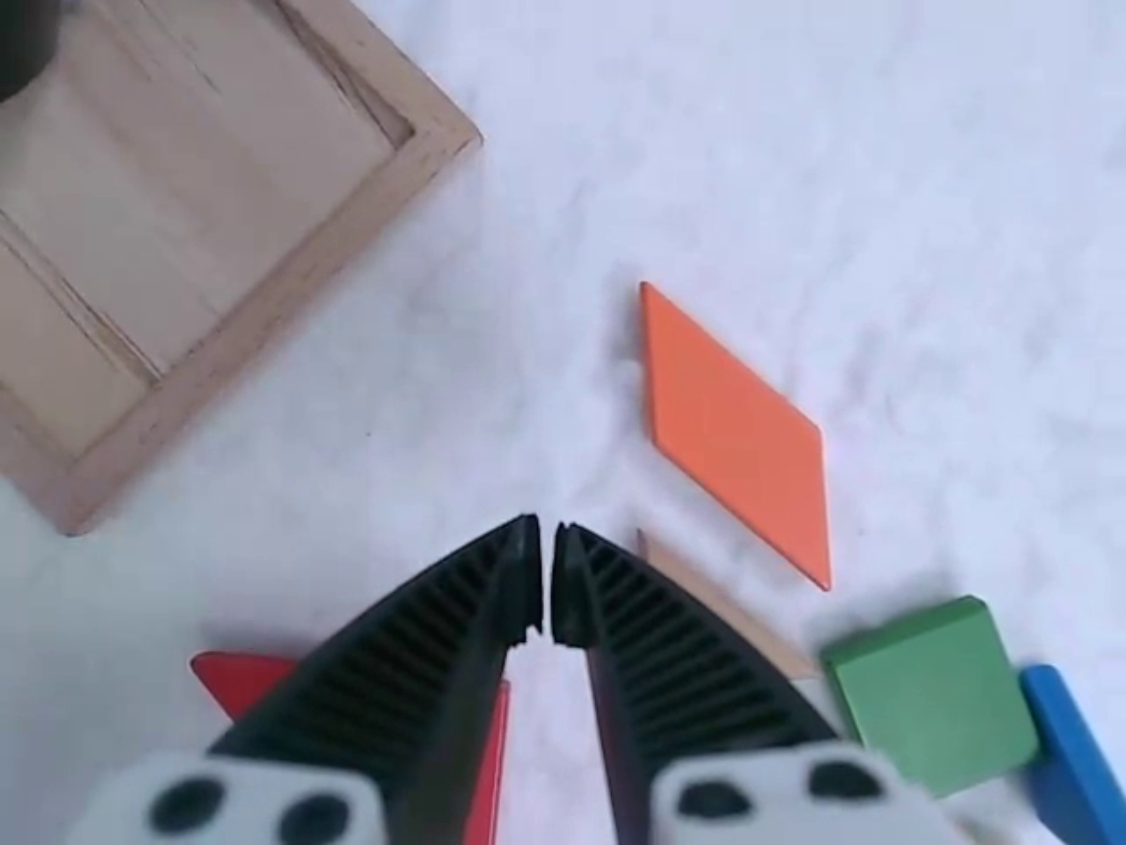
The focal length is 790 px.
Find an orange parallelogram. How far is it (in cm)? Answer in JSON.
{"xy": [738, 432], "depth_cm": 16.6}
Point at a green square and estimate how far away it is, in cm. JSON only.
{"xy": [933, 692], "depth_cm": 16.5}
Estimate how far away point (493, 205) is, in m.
0.17
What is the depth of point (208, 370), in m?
0.17
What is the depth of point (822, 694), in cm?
17.4
